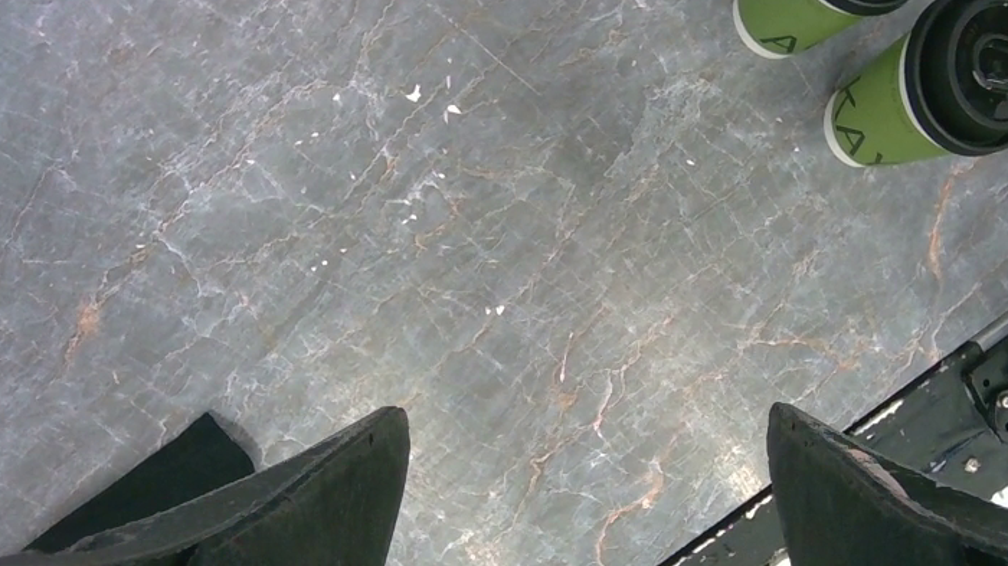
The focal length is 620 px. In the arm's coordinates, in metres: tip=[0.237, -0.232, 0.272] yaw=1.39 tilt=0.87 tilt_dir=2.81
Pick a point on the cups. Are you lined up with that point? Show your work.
Cups: at (889, 114)
Going straight down, the gripper lands at: (517, 358)
Offset right in the picture ≈ 0.213 m
Offset up in the picture ≈ 0.145 m
Picture right, in the arm's axes = (cos(yaw), sin(yaw)) = (cos(1.39), sin(1.39)) = (0.180, 0.984)
Picture up, in the arm's axes = (-sin(yaw), cos(yaw)) = (-0.984, 0.180)
Move = offset right · picture right + offset up · picture up = 0.213 · (0.180, 0.984) + 0.145 · (-0.984, 0.180) = (-0.104, 0.236) m
Goal = tip + move = (0.237, -0.232) + (-0.104, 0.236) = (0.133, 0.004) m
Length of the move = √((-0.104)² + 0.236²) = 0.258 m
Lined up (within 0.02 m)? 0.258 ≥ 0.02, so no
